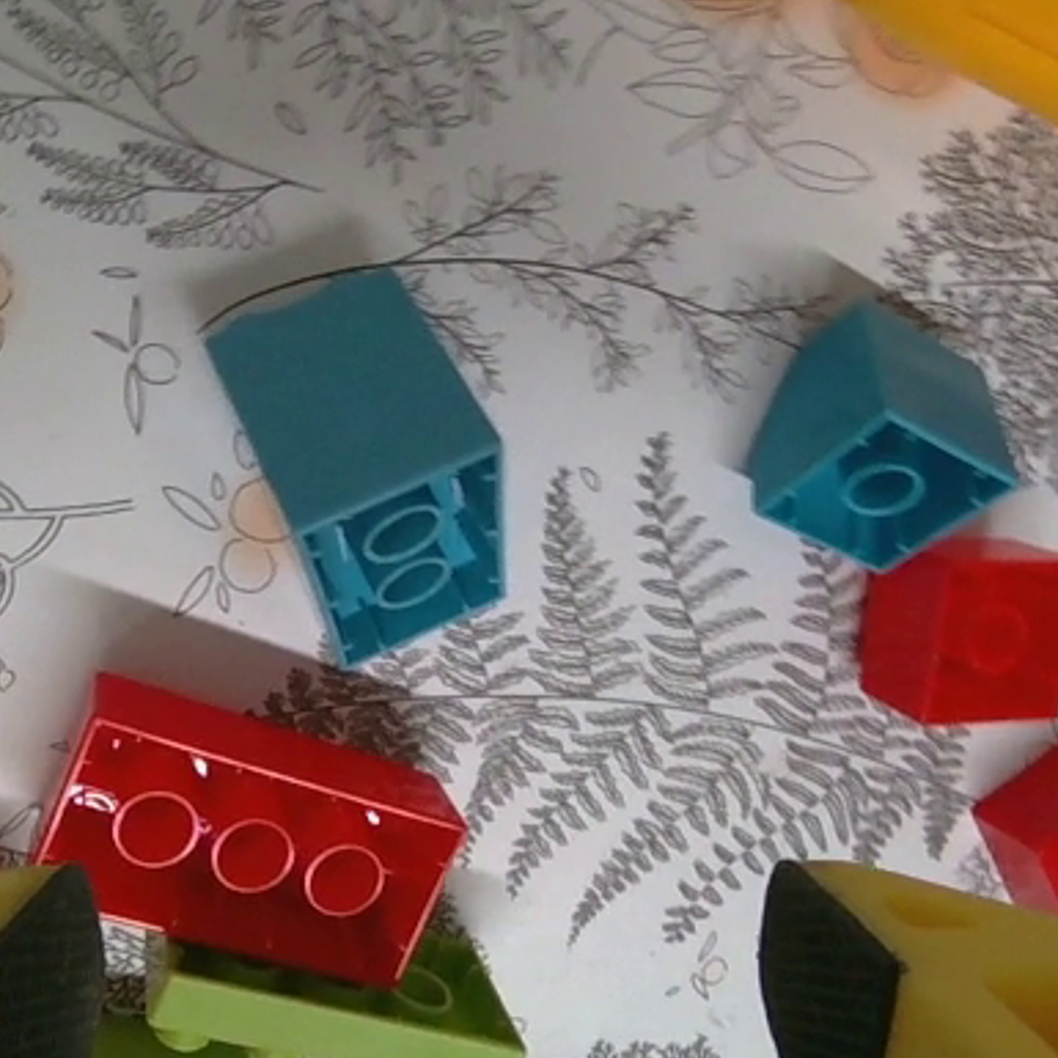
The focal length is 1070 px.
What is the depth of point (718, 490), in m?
0.20
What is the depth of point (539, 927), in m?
0.21
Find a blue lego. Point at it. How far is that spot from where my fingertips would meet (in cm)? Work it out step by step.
Where the fingertips would meet: at (431, 912), depth ≈ 9.4 cm
Blue lego: at (375, 438), depth ≈ 15.0 cm
Ahead = object depth − fingertip depth = 15.0 − 9.4 = 5.6 cm
Right of the fingertips ≈ -0.7 cm
Down from the fingertips ≈ -4.6 cm
Distance = √(ahead² + right² + down²) = √(5.6² + (-0.7)² + (-4.6)²) = 7.3 cm
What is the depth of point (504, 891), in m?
0.21
